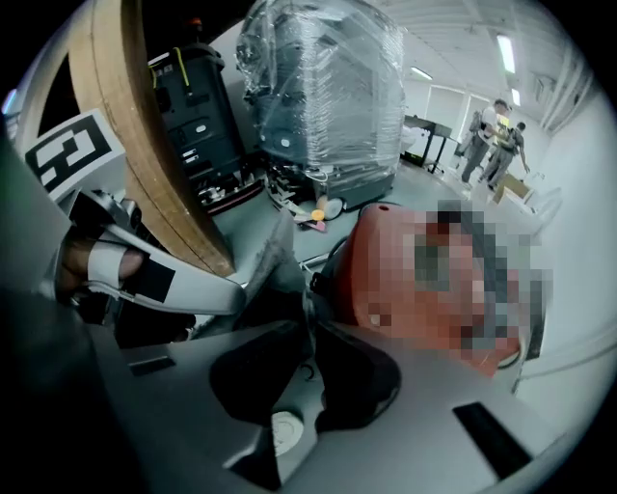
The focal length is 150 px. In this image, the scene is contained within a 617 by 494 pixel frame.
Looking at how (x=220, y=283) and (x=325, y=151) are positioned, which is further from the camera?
(x=325, y=151)

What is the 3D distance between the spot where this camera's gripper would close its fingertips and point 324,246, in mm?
570

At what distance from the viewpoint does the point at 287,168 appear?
25.90 inches

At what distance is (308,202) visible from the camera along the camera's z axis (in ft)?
2.896

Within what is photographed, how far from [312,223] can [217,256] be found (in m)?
0.440

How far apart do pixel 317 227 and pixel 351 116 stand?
49.1 cm

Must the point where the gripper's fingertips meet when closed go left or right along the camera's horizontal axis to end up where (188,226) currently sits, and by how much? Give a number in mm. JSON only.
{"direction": "left", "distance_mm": 366}

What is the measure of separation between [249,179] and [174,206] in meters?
0.751

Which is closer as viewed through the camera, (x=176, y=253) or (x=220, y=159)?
(x=176, y=253)

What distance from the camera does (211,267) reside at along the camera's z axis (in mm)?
527

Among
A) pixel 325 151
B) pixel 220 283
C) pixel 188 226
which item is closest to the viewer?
pixel 220 283

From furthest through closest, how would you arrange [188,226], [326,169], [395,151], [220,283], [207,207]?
[207,207] > [395,151] > [326,169] > [188,226] > [220,283]

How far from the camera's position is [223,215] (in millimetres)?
891

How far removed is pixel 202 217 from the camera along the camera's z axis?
0.451m

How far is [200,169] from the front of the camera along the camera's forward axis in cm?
70.0

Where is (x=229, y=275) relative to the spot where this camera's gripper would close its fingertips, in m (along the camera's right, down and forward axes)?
(-0.347, 0.072, 0.496)

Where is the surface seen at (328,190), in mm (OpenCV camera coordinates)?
(89, -262, 639)

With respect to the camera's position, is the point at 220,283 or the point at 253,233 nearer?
the point at 220,283

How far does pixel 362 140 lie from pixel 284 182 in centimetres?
45.6

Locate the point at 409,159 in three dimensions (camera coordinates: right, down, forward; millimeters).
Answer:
(1256, -1101, 1446)

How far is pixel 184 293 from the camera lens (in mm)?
69

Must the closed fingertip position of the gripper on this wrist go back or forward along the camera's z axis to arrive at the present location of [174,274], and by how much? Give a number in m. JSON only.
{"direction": "back", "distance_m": 0.042}

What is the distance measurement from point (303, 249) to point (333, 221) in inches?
9.51

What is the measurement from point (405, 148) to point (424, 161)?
0.786 metres

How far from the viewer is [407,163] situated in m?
1.408

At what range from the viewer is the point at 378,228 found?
0.131 meters

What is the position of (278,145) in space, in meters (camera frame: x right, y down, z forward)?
(-0.142, -0.475, 0.586)
